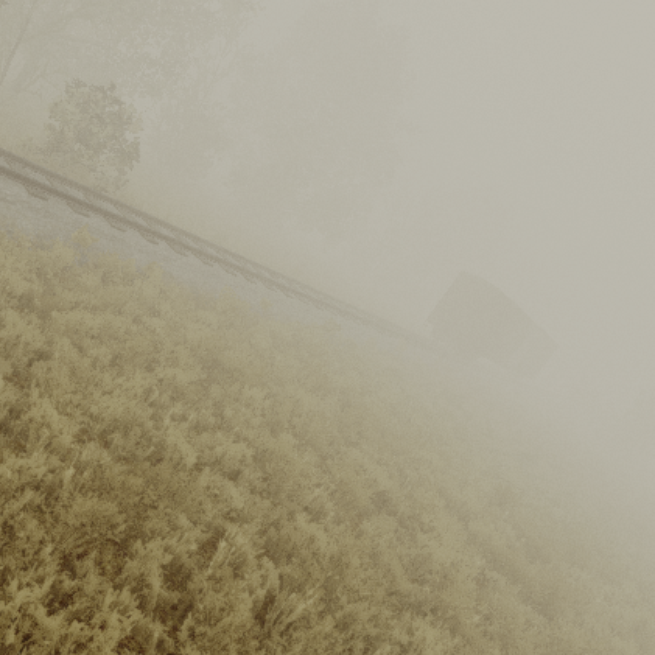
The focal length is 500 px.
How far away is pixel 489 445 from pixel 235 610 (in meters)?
13.3

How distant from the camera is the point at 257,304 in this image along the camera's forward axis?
1407 centimetres

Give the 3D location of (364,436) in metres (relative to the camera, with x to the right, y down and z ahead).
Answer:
(0.70, 2.18, 10.52)

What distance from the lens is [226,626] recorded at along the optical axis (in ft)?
13.1

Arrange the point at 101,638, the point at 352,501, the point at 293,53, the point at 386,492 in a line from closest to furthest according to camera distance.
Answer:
the point at 101,638, the point at 352,501, the point at 386,492, the point at 293,53

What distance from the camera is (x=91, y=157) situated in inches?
541

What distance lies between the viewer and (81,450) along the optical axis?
16.7 ft

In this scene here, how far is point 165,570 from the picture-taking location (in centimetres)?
461

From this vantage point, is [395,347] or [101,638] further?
[395,347]

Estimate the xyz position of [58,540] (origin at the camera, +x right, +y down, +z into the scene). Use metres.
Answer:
(-2.03, 1.60, 3.67)

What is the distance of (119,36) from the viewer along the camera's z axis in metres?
18.8

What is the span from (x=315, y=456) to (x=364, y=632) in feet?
10.1

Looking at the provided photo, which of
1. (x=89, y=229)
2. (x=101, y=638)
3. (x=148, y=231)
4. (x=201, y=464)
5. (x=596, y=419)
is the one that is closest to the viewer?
(x=101, y=638)

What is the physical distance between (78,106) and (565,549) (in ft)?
55.3

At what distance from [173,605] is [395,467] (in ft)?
19.9

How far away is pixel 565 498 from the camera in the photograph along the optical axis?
16115 mm

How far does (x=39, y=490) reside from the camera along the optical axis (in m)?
4.03

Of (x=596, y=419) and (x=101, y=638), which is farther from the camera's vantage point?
(x=596, y=419)

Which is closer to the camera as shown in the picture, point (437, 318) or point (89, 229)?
point (89, 229)

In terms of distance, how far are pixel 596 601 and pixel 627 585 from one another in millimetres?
1885
